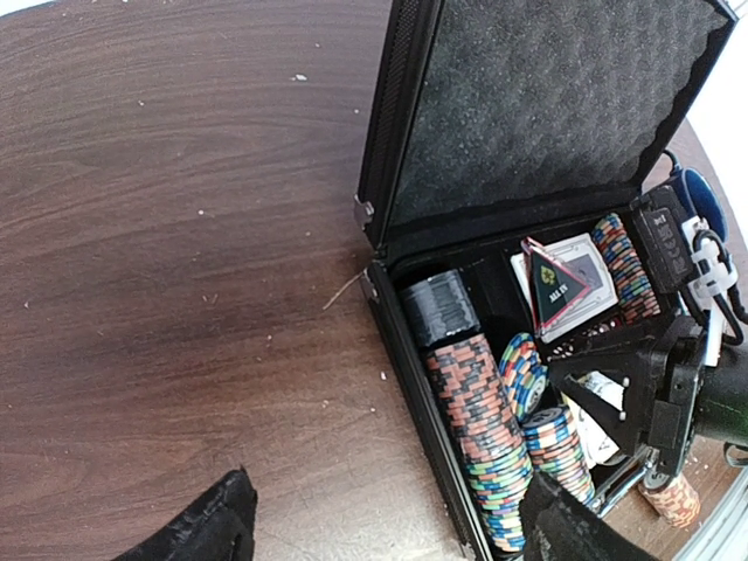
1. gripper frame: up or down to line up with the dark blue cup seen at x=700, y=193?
up
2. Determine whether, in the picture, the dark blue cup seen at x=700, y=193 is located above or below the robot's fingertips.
above
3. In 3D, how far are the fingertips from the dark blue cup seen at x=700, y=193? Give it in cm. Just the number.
43.2
